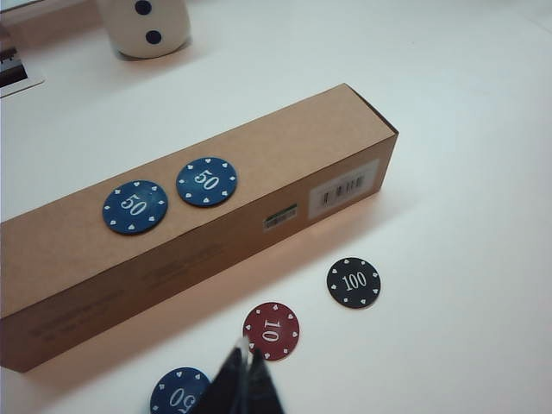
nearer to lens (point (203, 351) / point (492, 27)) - Point (203, 351)
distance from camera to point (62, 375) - 25.4 centimeters
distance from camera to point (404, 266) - 29.2 centimeters
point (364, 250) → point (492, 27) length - 33.3 centimeters
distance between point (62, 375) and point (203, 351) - 9.1 centimeters
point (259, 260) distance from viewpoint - 29.6 centimeters
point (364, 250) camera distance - 30.0 centimeters
